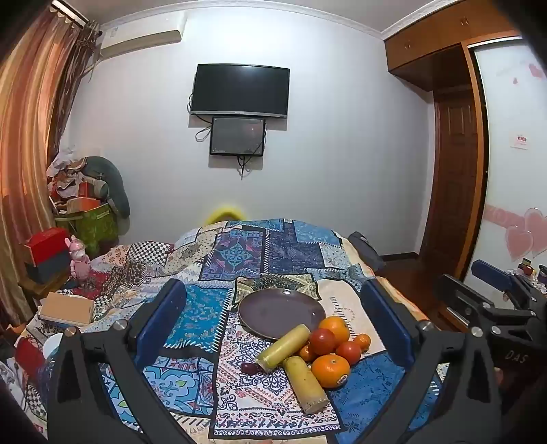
Q: Do you have the purple plate in sight? (yes/no)
A: Yes
Q: Where in the image can you see a sticker? If it isn't there, say "none".
A: (x=343, y=378)
Q: Do you have the patchwork quilt in sight? (yes/no)
A: Yes
